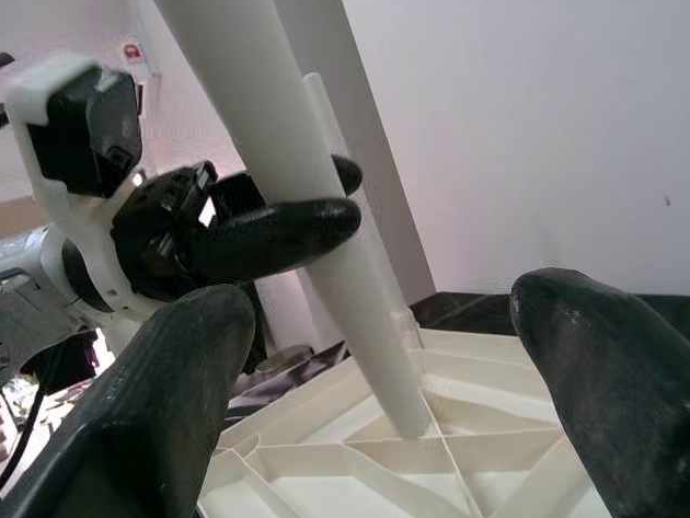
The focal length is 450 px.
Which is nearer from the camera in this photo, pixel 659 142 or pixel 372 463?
pixel 372 463

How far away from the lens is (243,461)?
0.442 meters

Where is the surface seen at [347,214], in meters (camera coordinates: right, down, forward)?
(0.001, -0.017, 0.164)

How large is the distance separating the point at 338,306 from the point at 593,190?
0.513 m

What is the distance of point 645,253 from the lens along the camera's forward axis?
1.760ft

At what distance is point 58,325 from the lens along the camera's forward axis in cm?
22.5

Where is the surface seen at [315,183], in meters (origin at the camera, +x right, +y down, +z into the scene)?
(-0.011, -0.029, 0.168)

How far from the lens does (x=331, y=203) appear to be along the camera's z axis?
16.5 centimetres

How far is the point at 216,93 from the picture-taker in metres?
0.154

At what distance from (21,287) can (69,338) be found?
0.059 metres

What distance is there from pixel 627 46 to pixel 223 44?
1.750 ft

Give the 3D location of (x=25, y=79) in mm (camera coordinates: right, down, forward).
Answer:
(-102, -58, 140)

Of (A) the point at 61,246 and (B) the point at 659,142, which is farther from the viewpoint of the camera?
(B) the point at 659,142

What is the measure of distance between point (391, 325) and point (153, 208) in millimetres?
115

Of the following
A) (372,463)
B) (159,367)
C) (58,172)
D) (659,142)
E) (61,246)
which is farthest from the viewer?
(659,142)

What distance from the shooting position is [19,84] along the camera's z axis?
0.139 meters

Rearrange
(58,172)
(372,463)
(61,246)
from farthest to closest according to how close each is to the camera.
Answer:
1. (372,463)
2. (61,246)
3. (58,172)

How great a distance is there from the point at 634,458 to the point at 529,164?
2.111 feet

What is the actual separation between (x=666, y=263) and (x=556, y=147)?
0.654 ft

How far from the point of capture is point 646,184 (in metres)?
0.514

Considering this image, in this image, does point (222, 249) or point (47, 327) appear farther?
point (47, 327)

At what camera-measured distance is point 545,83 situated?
587 millimetres

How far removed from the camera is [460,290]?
0.838m
